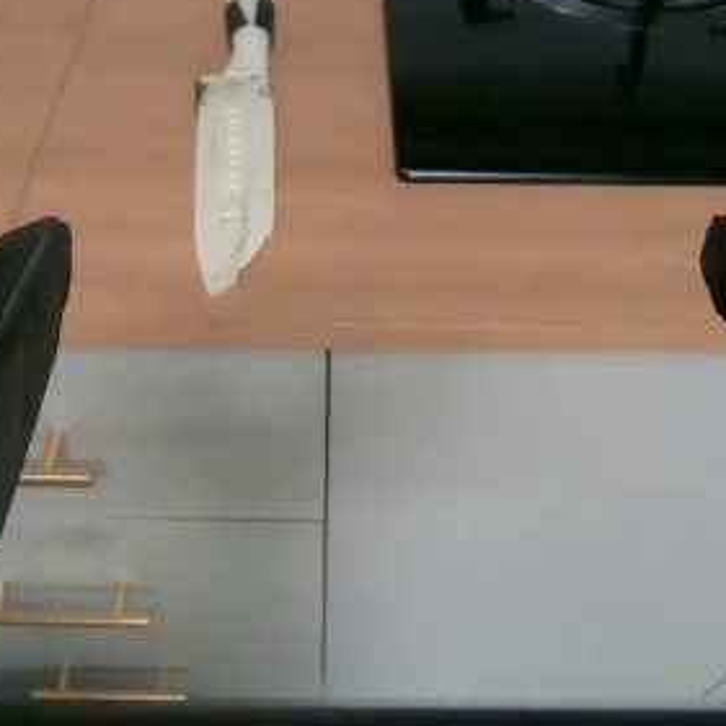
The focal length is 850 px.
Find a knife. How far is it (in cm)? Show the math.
Position in the image: (236, 133)
Endpoints: (197, 130), (275, 130)
Apparent size = 275 − 197 = 78 px
Actual size ≈ 4.2 cm
Distance = focal length × actual size / apparent size = 850 × 4.2 / 78 = 45.8 cm
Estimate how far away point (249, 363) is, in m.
0.42
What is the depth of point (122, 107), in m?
0.49
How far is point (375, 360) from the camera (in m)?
0.42
